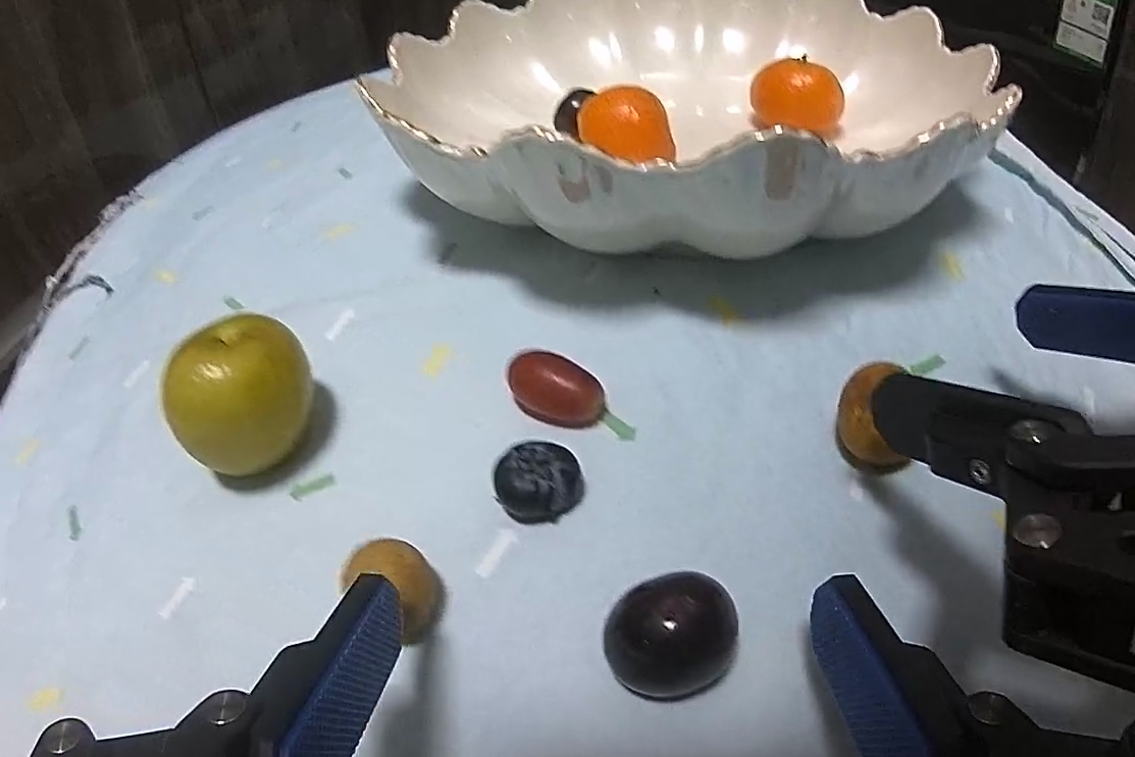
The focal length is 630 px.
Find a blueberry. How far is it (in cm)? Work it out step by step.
Location: (539, 477)
Endpoints: (492, 486), (584, 476)
Apparent size = sqrt((584 - 492)**2 + (486 - 476)**2) = 93 px
Real size ~ 2.3 cm
Distance = focal length * real size / apparent size = 630 * 2.3 / 93 = 15.6 cm
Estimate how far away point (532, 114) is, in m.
0.307
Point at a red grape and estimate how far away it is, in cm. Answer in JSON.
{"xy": [556, 389], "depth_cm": 17.2}
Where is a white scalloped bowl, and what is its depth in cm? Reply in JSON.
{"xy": [917, 172], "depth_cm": 16.2}
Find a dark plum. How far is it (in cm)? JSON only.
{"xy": [671, 639], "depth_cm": 11.3}
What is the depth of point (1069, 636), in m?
0.063
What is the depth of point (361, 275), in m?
0.235
